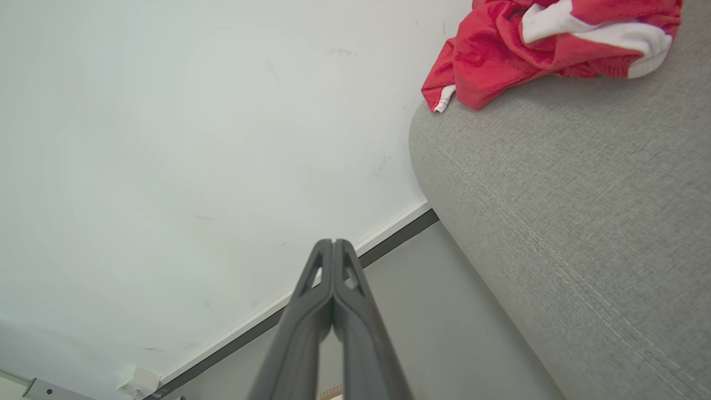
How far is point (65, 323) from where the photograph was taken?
71.2cm

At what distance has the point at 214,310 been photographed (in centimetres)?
77.7

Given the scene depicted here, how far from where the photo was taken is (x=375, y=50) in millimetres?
545

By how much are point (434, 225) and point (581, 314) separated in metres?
0.566

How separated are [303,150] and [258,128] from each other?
0.093 m

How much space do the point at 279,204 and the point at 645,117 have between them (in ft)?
1.905

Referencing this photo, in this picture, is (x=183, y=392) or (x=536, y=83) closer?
(x=536, y=83)

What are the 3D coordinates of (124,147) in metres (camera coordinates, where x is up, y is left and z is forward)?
(0.099, 0.427, 0.542)

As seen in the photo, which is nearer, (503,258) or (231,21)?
(503,258)

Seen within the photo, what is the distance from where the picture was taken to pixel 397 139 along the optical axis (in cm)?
63.2

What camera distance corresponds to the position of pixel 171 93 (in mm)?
517

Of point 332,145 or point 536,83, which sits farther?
point 332,145

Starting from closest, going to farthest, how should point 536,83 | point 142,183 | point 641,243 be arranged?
point 641,243, point 536,83, point 142,183

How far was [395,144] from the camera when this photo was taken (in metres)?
0.636

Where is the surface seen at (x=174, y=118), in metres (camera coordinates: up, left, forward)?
(0.145, 0.323, 0.536)

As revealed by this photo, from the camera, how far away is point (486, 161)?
286mm

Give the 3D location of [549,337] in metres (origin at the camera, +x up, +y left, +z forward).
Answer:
(-0.096, -0.136, 0.211)

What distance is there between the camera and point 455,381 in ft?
1.570

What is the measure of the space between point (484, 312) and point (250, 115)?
21.53 inches

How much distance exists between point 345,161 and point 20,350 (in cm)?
106.1

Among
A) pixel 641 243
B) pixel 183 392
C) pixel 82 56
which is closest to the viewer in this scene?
pixel 641 243

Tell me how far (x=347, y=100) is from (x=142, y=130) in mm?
374

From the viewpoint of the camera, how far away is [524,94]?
11.17 inches
